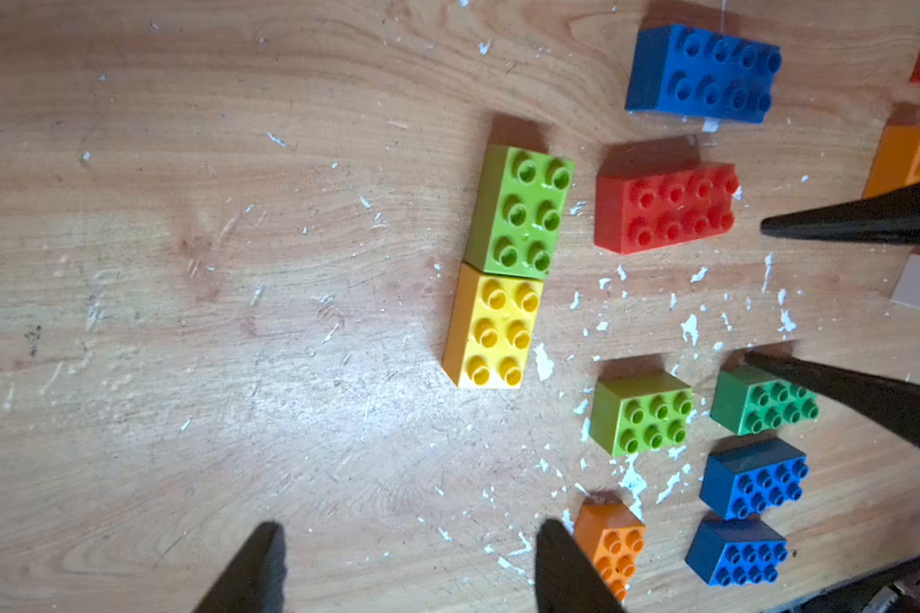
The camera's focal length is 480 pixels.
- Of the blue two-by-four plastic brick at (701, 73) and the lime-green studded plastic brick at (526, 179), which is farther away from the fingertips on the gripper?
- the blue two-by-four plastic brick
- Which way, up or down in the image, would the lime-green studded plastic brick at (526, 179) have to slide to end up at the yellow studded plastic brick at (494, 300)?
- down
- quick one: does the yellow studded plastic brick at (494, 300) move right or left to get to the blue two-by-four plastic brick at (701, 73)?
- right
